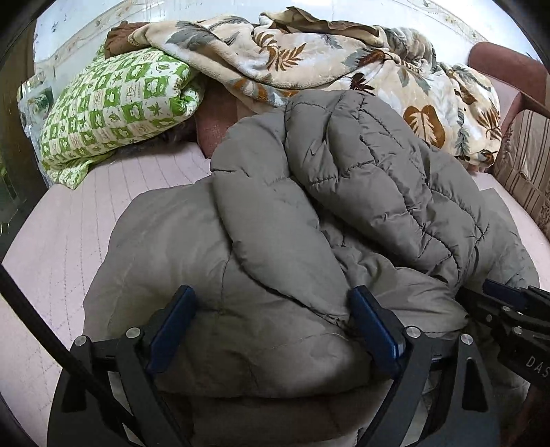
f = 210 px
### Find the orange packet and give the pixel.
No orange packet in view, so I can't say.

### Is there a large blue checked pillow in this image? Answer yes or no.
No.

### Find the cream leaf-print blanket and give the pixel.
<344, 62>

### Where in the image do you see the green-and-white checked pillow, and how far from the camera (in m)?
<113, 107>, 0.239 m

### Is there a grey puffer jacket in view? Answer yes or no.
Yes.

